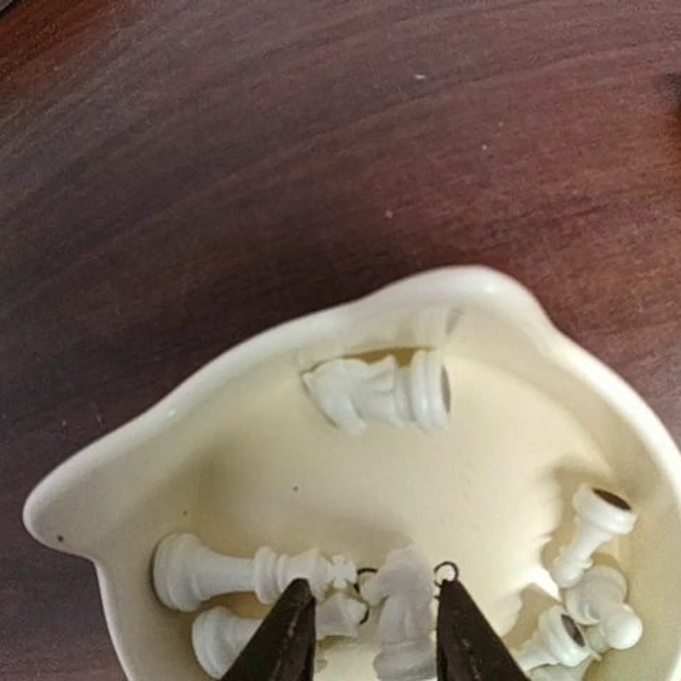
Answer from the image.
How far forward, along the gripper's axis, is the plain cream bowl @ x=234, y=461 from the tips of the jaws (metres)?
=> 0.026
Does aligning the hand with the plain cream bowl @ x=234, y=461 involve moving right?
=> No.
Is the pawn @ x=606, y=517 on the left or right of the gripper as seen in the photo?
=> right
